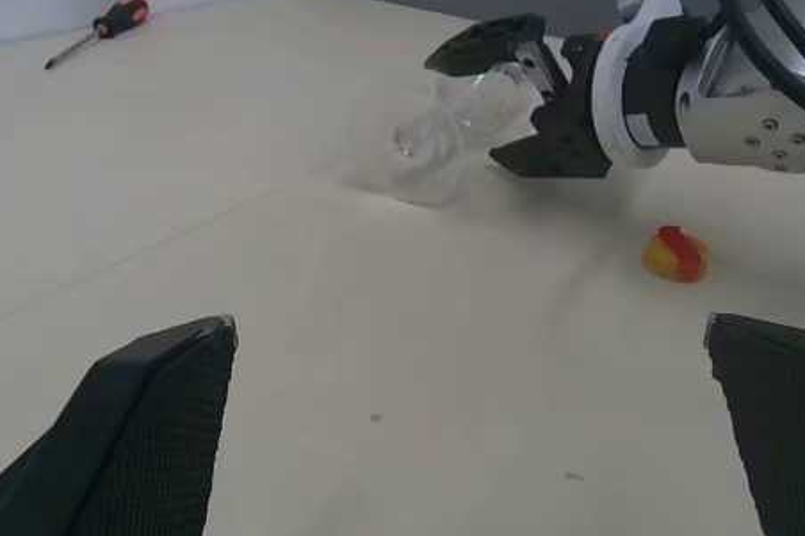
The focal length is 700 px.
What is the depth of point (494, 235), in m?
0.366
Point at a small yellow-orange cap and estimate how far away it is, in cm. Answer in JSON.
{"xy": [674, 253], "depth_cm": 33.3}
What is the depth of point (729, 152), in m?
0.301
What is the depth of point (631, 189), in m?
0.415
